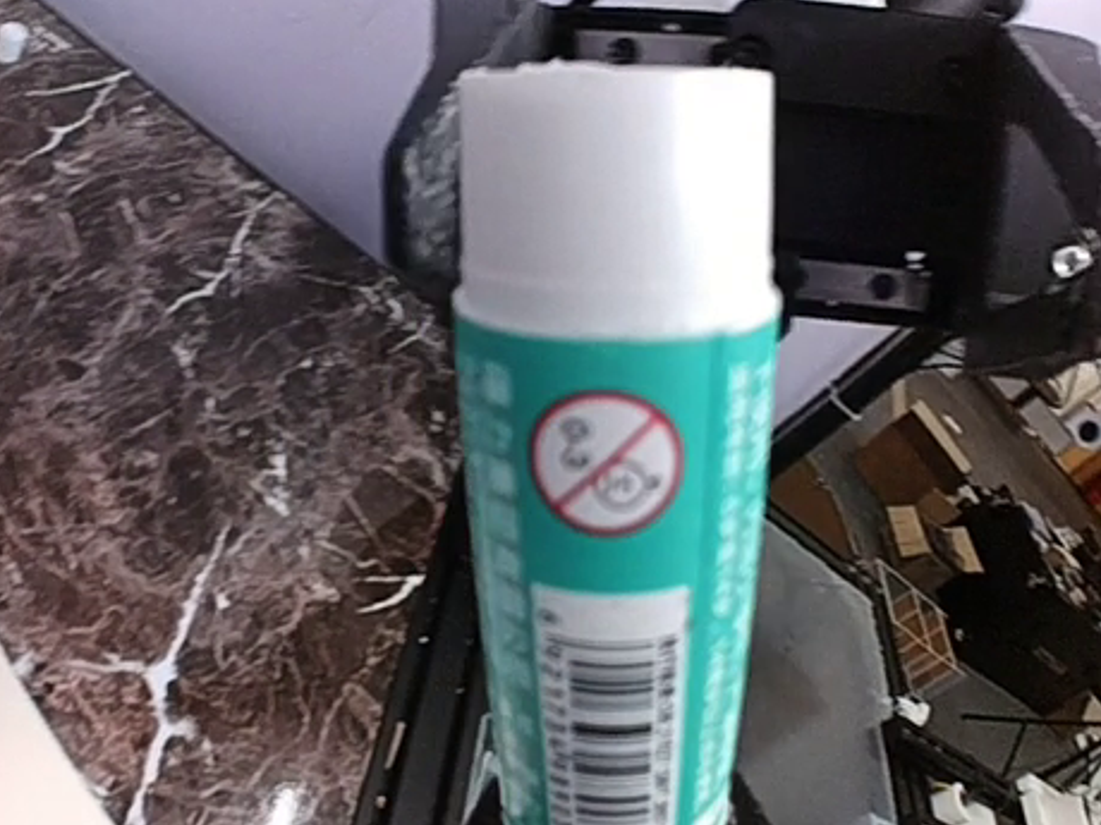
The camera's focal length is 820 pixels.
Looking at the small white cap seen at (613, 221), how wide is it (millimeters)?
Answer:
About 20 mm.
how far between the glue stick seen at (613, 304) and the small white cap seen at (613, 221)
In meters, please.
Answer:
About 0.005 m.
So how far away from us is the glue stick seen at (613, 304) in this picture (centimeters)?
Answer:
About 4.9 cm.
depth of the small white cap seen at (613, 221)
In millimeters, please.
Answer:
About 48 mm.
